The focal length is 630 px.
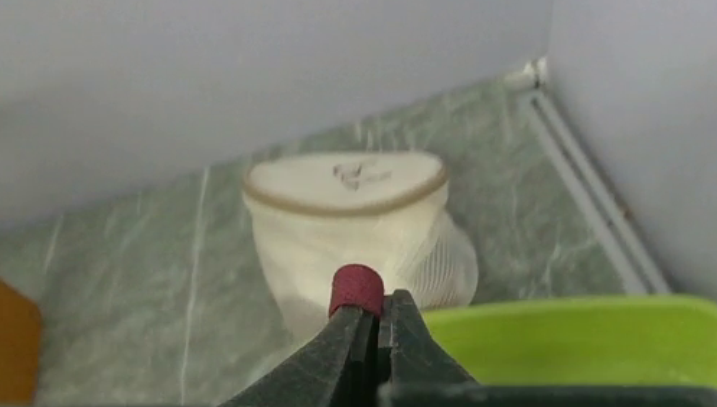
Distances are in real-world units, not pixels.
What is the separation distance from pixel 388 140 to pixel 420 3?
0.458 feet

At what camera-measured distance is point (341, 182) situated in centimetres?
46.9

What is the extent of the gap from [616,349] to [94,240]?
48.9 centimetres

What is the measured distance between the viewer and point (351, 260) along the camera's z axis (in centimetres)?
44.8

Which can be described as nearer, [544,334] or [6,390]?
[544,334]

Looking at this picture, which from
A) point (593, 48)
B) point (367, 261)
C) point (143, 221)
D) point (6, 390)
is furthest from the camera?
point (143, 221)

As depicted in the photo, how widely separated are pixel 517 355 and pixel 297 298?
0.580 ft

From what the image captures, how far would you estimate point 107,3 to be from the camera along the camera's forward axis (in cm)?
50.2

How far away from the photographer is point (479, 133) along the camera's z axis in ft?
2.084

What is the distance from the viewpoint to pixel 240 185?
2.104ft

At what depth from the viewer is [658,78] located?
482 mm

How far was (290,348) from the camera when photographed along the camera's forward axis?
535 mm

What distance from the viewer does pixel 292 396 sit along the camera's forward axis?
82 millimetres

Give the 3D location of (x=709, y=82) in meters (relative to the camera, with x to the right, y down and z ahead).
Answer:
(0.246, -0.085, 0.423)

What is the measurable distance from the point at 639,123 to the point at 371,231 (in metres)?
0.266

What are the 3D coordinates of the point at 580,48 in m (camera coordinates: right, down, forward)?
(0.215, -0.150, 0.595)

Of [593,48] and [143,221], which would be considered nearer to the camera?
[593,48]

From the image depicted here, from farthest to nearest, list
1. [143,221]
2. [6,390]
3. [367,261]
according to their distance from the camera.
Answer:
[143,221], [6,390], [367,261]

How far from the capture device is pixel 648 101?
0.504 meters

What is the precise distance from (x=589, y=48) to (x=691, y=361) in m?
0.296

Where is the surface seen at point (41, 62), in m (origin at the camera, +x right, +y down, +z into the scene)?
(-0.254, -0.112, 0.525)

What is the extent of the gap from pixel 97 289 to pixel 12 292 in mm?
71

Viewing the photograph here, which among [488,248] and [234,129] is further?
[234,129]
